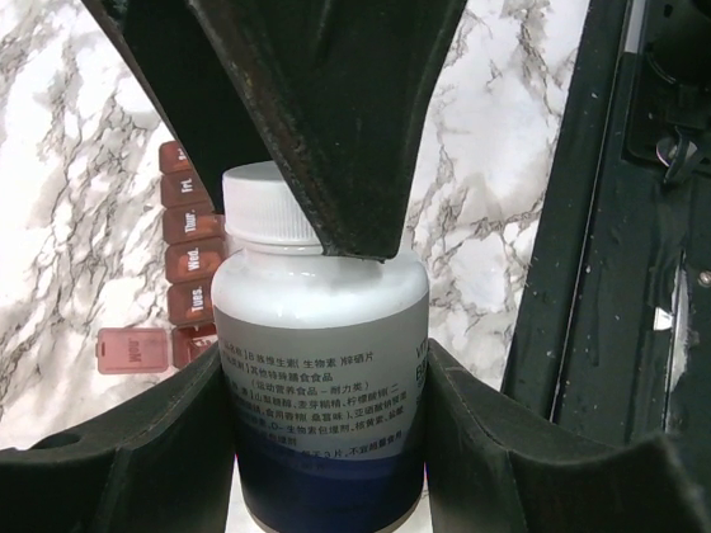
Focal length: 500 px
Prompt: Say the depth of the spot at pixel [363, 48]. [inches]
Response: 3.1 inches.

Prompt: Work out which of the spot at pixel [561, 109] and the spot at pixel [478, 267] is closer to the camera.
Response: The spot at pixel [478, 267].

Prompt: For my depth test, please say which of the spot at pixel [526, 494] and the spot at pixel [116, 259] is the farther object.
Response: The spot at pixel [116, 259].

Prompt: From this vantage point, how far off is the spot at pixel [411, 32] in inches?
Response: 3.3 inches.

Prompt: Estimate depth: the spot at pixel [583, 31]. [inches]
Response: 16.9 inches.

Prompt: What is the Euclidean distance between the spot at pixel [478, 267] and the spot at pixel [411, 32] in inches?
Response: 10.6 inches.

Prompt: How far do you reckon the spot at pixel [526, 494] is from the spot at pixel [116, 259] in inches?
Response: 13.9 inches.

